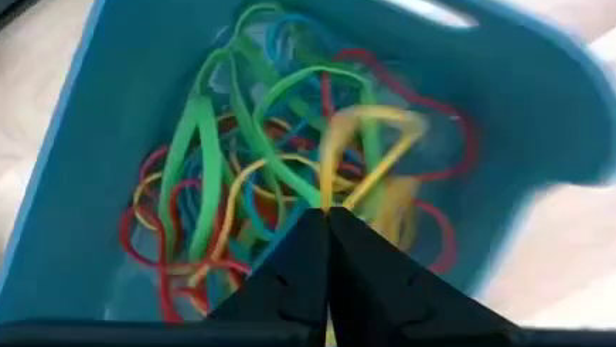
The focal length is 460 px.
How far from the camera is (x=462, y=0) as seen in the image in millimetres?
116

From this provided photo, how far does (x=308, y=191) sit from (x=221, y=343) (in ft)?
0.449

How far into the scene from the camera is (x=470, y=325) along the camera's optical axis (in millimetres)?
60

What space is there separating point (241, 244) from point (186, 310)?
0.153ft

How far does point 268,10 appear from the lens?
0.584 feet

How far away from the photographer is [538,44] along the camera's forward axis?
0.121 m

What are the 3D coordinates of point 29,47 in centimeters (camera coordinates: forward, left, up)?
(18.8, 12.3, 5.5)

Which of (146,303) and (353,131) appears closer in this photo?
(353,131)

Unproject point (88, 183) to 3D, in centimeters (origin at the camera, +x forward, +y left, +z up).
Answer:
(14.8, 7.4, -0.3)

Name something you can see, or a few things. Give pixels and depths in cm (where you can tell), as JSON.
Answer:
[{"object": "bin", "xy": [166, 60], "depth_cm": 16.1}, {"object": "rubber bands", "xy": [278, 193]}]

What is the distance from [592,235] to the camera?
0.693ft

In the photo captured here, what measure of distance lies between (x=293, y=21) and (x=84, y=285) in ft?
0.447

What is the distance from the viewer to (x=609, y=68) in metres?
0.197

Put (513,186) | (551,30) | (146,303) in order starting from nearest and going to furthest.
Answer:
(551,30), (513,186), (146,303)

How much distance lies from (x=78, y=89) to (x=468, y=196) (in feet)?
0.475

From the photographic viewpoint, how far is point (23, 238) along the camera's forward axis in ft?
0.412

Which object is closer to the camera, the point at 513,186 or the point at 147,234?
the point at 513,186

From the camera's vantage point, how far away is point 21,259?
130 millimetres
